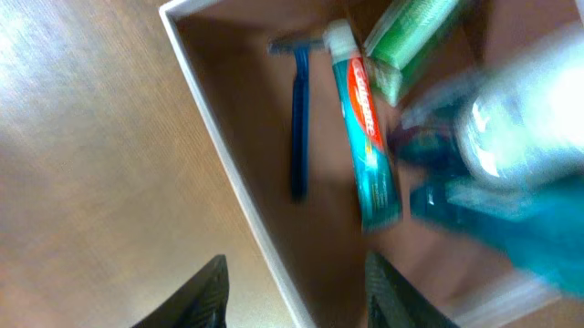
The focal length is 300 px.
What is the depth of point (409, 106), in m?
0.227
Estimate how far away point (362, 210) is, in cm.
22.8
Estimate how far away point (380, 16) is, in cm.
22.0
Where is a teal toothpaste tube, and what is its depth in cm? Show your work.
Position in the image: (376, 190)
Edges: (342, 20), (383, 227)
Span in pixels = √((383 - 342)² + (227 - 20)²) = 211 px
Actual span ≈ 16.0 cm
Distance = focal length · actual span / span in pixels = 300 · 16.0 / 211 = 22.7 cm
